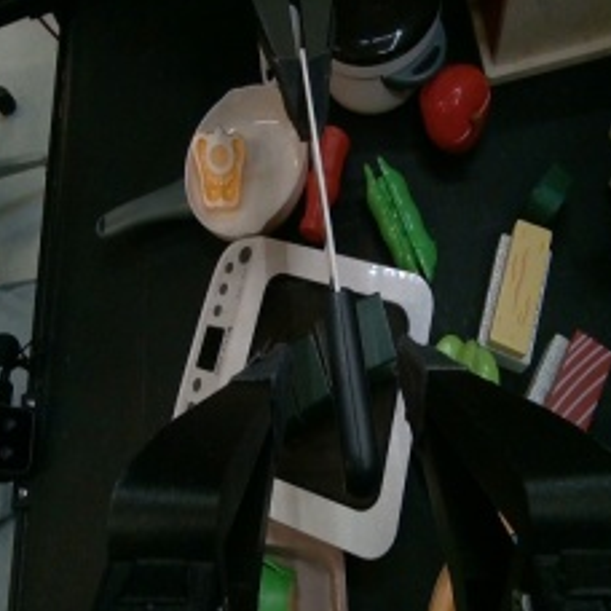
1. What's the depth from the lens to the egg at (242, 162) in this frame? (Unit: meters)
0.394 meters.
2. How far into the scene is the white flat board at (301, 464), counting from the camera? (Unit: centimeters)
29.1 centimeters.
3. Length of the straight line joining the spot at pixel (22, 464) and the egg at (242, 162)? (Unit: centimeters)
27.6 centimeters.
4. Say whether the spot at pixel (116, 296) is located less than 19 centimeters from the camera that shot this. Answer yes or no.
No.
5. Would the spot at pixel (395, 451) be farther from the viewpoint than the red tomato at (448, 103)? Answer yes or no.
No.
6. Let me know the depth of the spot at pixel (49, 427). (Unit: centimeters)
37.9 centimeters.
